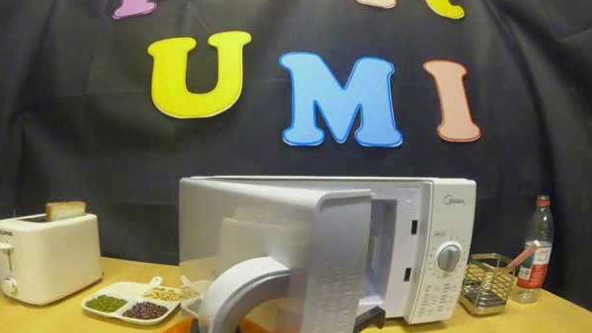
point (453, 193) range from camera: 0.386 metres
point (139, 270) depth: 0.633 metres
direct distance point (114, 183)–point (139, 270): 0.305 metres
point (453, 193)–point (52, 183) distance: 0.994 metres
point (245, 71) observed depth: 0.859 metres
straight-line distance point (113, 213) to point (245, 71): 0.588 metres
